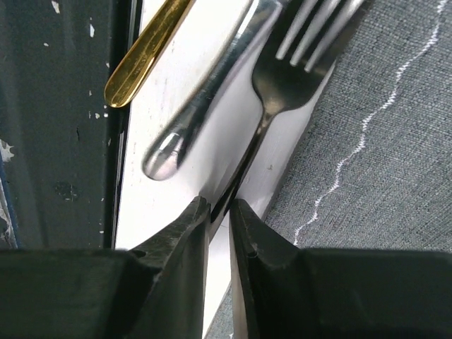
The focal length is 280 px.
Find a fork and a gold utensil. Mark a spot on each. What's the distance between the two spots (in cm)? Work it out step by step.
Fork: at (313, 31), depth ≈ 9.7 cm
Gold utensil: at (129, 75), depth ≈ 11.4 cm
Gap across the image ≈ 7.1 cm
Depth gap = 11.4 - 9.7 = 1.7 cm
Straight-line distance = √(gap across the image² + depth gap²) = √(7.1² + 1.7²) = 7.3 cm
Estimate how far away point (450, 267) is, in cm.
3.2
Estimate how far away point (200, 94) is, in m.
0.117
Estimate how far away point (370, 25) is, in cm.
9.4
